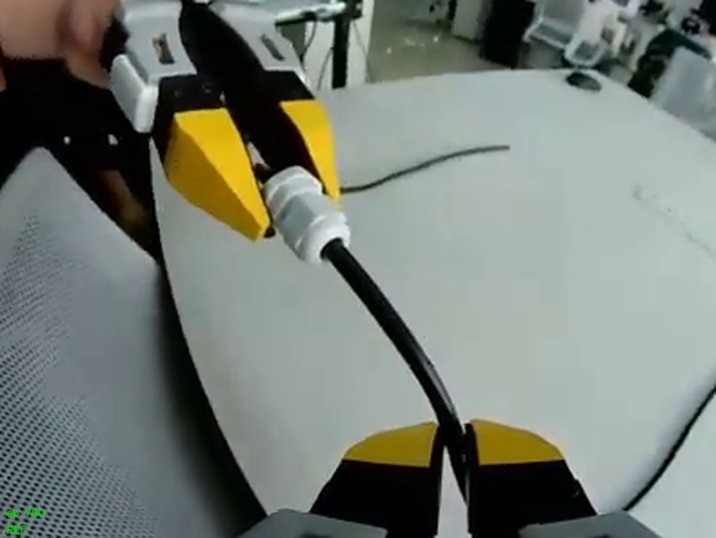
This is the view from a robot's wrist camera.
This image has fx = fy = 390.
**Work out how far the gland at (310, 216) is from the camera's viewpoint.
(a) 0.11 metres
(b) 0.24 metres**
a

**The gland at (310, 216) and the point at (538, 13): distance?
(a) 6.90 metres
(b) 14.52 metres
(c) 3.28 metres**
c

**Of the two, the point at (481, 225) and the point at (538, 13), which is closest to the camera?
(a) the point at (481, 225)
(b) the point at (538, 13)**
a

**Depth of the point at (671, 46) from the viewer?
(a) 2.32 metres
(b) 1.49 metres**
b

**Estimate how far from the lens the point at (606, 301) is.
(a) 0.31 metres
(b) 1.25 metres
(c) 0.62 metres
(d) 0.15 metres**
a

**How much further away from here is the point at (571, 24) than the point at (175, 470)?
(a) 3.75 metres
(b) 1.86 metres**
b

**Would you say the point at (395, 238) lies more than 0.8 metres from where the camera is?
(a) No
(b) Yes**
a

